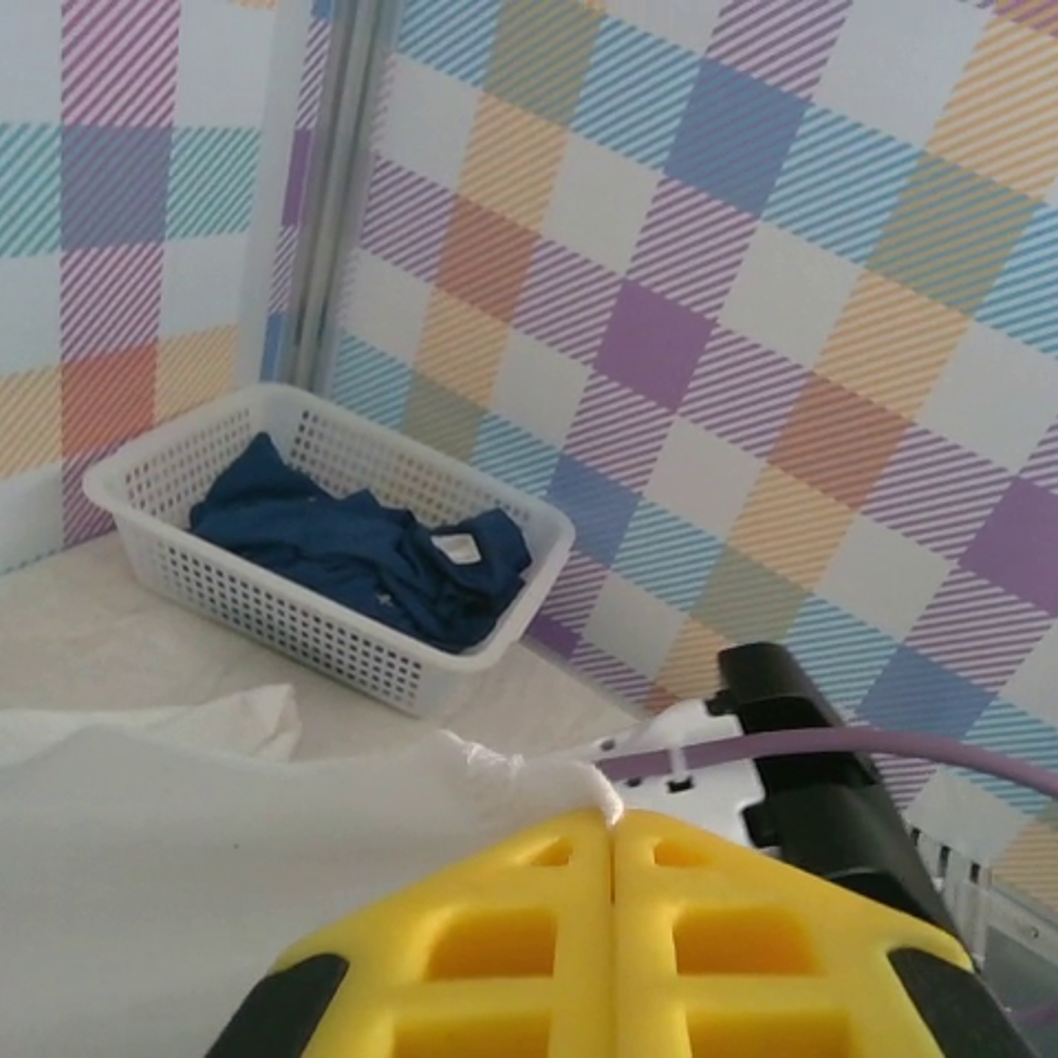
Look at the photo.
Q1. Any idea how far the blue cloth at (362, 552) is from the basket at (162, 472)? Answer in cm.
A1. 17.9 centimetres

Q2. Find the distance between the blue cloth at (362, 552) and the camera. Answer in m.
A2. 0.744 metres

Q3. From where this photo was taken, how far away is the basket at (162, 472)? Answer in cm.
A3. 72.4 centimetres

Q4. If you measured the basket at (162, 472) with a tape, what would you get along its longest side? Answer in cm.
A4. 35.9 centimetres

